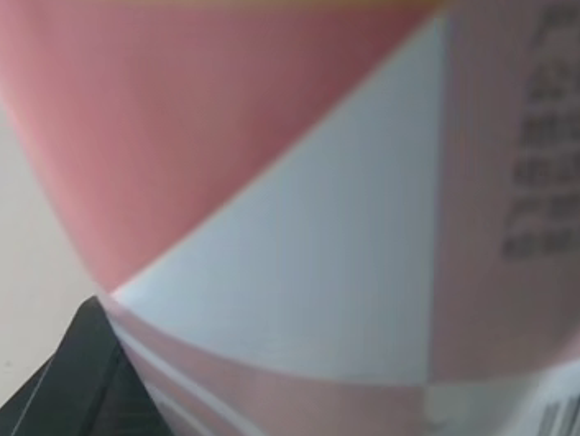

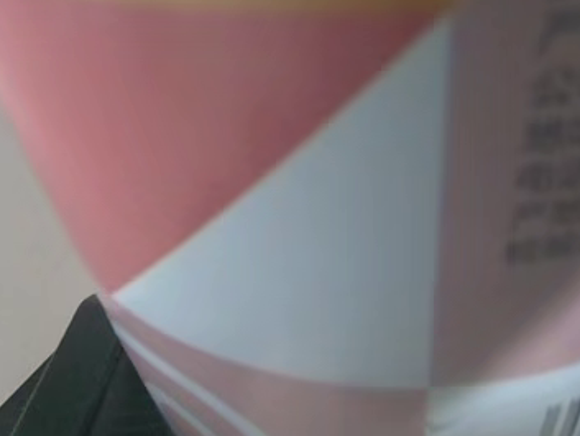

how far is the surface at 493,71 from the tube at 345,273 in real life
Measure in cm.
1.9 cm
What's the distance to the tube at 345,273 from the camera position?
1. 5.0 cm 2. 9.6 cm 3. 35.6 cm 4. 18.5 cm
1
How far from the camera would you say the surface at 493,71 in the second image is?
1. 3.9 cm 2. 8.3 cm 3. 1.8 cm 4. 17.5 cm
1
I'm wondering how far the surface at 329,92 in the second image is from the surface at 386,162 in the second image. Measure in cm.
0.6 cm
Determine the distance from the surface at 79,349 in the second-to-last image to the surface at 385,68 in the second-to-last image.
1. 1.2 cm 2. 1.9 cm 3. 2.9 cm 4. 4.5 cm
4
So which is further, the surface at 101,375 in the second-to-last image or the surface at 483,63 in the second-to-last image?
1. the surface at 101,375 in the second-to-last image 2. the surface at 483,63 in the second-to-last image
1
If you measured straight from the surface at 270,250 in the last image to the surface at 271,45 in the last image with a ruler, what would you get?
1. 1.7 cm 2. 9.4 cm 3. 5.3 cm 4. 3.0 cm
1
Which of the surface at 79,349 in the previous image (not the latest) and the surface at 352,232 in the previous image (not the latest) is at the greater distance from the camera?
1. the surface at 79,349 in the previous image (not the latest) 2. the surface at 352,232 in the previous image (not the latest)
1
